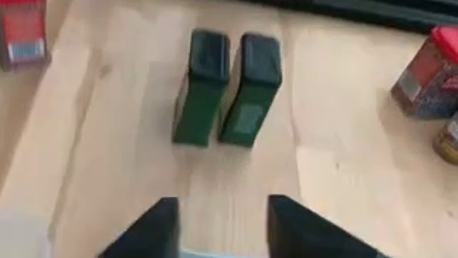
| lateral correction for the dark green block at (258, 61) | right |
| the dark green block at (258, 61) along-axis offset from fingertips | 25.4 centimeters |
